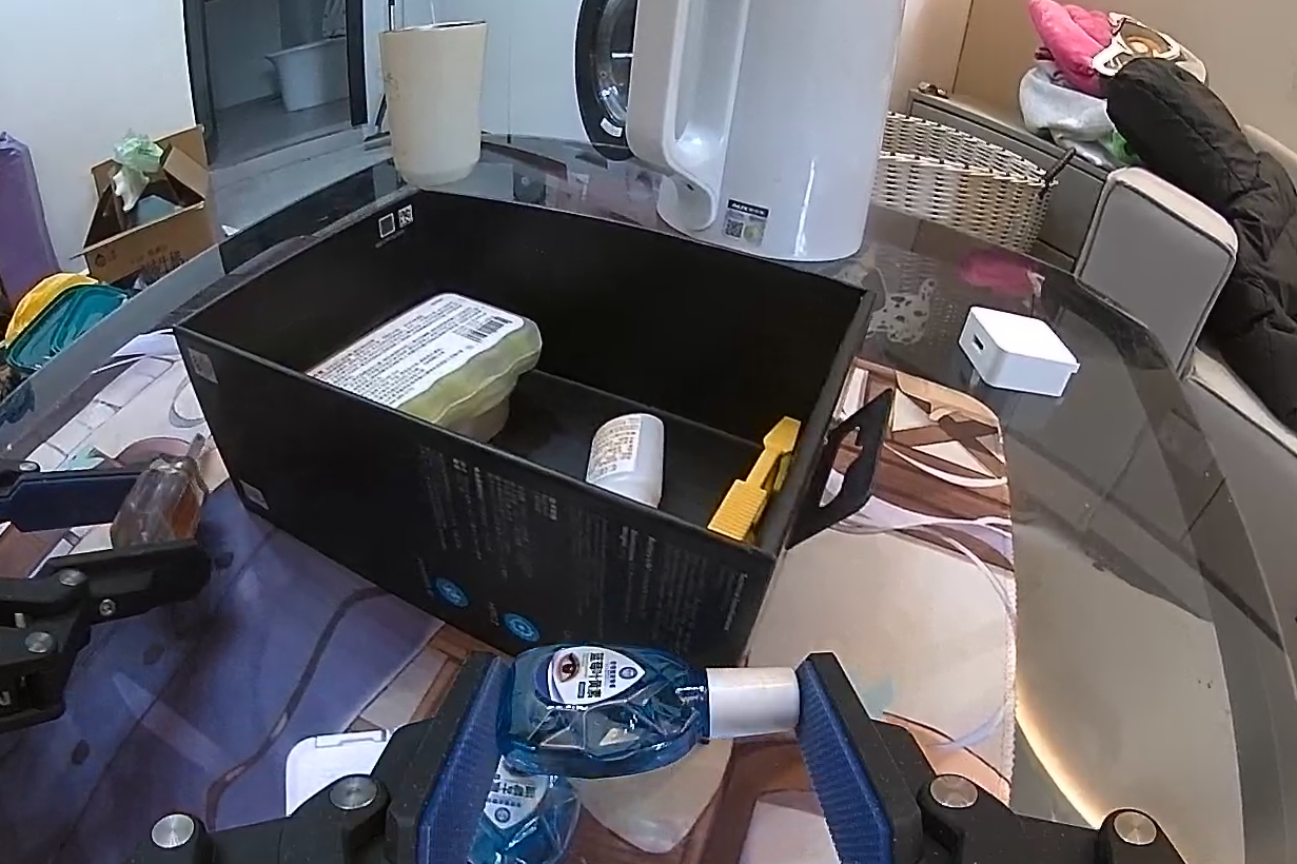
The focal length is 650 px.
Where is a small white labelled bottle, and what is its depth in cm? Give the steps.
Pixel: (627, 453)
Edges: (590, 451), (663, 462)
Size in pixels = √((663 − 590)² + (462 − 451)²) = 74 px
Actual size ≈ 2.3 cm
Depth = focal length × actual size / size in pixels = 650 × 2.3 / 74 = 20.2 cm
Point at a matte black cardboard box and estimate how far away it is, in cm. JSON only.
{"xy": [515, 516], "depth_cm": 12.4}
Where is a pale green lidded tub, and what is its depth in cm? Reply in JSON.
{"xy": [438, 359], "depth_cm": 19.6}
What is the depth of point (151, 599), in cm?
13.6
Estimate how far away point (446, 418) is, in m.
0.19
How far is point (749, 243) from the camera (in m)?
0.37
